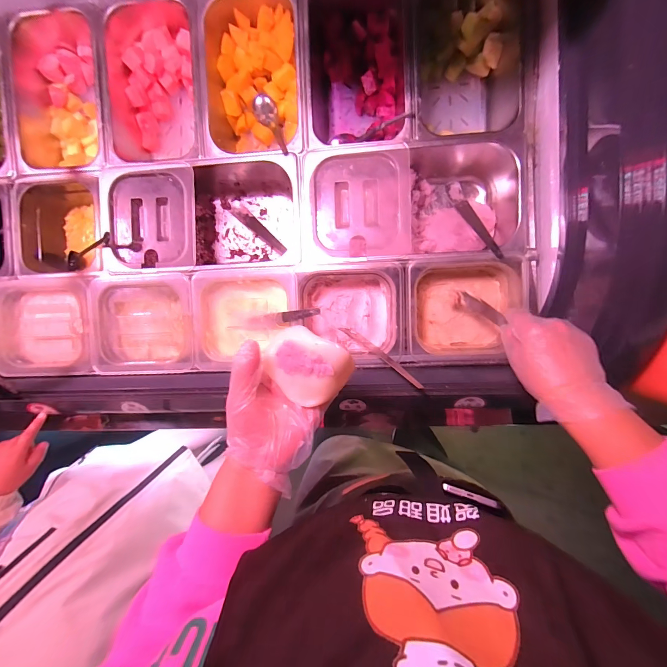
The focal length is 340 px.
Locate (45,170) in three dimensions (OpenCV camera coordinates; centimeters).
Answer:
(-52.3, -29.6, 61.0)

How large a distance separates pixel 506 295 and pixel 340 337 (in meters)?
0.269

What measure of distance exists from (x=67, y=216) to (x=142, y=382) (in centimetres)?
35.7

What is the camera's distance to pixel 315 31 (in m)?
0.553

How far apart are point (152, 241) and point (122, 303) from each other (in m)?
0.123

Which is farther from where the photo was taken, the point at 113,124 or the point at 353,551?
the point at 113,124

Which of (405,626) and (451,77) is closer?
(405,626)

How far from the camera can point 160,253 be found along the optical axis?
55.7cm

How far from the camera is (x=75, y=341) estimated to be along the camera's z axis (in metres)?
0.564

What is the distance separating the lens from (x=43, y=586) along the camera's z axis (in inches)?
16.72

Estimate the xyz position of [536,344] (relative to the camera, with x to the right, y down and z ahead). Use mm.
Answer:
(220, 12, 365)

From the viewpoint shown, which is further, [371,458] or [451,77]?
[371,458]

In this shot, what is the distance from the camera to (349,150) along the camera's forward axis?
0.511 metres

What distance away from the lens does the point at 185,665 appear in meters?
0.192

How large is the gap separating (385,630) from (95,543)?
49.4 cm

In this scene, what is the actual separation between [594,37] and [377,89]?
291 millimetres

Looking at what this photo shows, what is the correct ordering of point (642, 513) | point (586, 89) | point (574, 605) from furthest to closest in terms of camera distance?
point (586, 89), point (642, 513), point (574, 605)

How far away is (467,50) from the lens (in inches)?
20.75

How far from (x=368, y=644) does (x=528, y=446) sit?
145.0 cm

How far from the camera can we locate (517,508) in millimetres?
1416

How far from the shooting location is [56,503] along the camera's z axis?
0.516 metres

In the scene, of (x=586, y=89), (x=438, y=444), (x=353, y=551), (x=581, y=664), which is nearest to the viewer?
(x=581, y=664)

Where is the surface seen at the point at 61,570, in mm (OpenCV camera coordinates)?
(-359, 313, 444)
